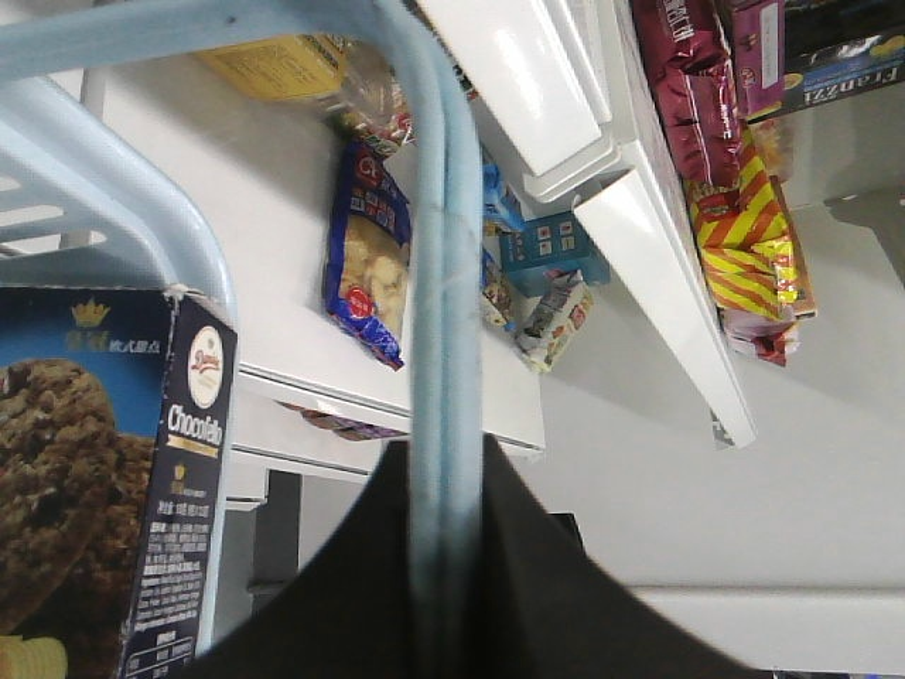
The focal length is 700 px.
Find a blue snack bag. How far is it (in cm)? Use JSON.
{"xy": [365, 276], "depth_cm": 64.5}
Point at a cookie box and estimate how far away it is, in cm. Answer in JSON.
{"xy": [118, 375], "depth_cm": 20.7}
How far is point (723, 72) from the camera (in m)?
0.386
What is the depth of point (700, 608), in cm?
107.7
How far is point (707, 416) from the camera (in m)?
1.163
